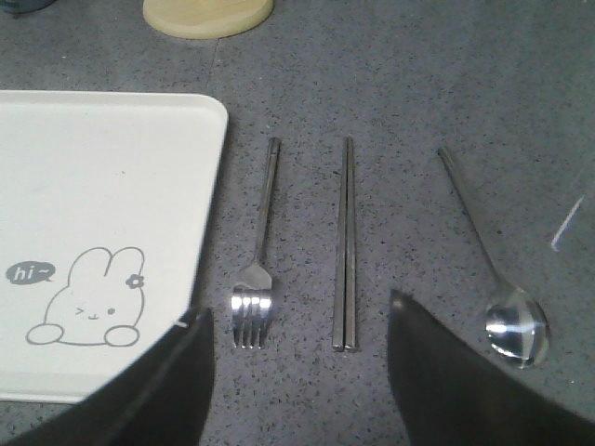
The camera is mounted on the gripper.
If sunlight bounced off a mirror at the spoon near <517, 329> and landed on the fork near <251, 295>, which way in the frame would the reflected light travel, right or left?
left

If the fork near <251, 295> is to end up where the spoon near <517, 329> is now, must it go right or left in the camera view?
right

